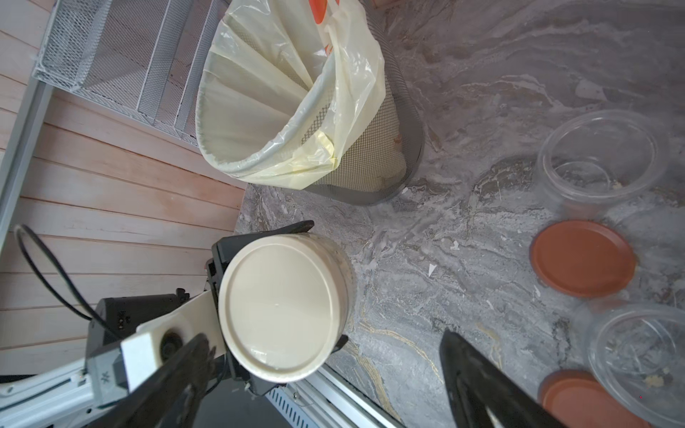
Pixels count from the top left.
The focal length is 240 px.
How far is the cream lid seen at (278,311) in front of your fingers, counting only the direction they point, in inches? 1.6 in
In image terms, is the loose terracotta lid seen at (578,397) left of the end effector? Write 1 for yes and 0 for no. 0
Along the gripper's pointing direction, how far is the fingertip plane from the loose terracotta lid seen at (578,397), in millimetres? 85 mm
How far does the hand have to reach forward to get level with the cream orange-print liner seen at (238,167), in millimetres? 170 mm
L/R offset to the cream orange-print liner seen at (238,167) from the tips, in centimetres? left 9.3 cm
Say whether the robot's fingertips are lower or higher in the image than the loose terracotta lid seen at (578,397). higher
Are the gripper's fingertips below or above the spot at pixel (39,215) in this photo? below
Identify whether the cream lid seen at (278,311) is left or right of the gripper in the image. left
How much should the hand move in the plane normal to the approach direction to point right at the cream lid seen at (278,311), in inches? left 1.2 in and down 1.0 in
